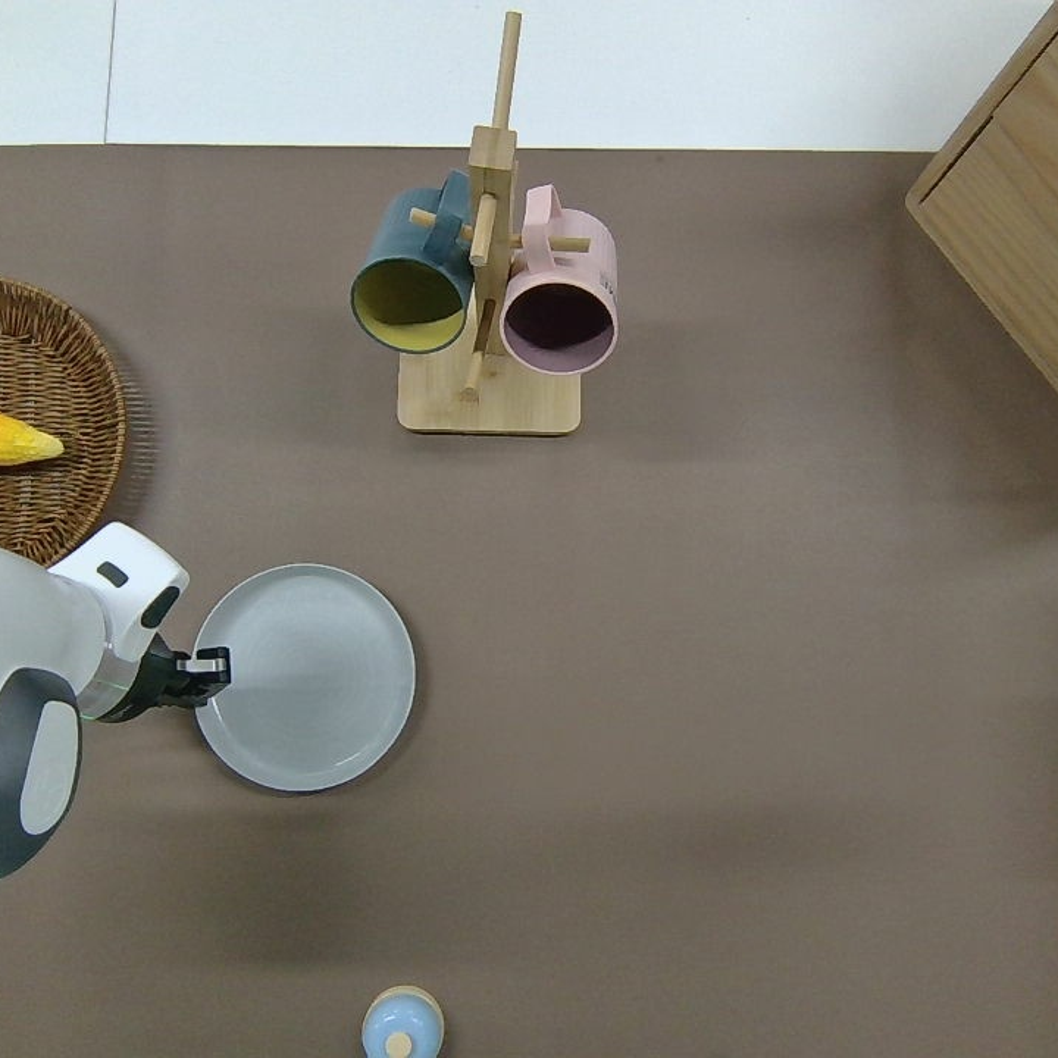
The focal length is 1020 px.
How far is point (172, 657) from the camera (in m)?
0.717
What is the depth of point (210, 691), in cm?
77.6
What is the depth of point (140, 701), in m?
0.689
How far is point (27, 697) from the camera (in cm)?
52.9
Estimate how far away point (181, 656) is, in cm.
73.1
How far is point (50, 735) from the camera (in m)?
0.539
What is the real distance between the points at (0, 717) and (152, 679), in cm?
17.2
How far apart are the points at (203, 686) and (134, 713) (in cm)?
8.3
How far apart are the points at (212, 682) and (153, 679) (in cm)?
6.6
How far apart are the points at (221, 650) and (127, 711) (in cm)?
8.4
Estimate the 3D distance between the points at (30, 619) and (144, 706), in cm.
17.1
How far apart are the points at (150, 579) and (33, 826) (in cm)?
17.0
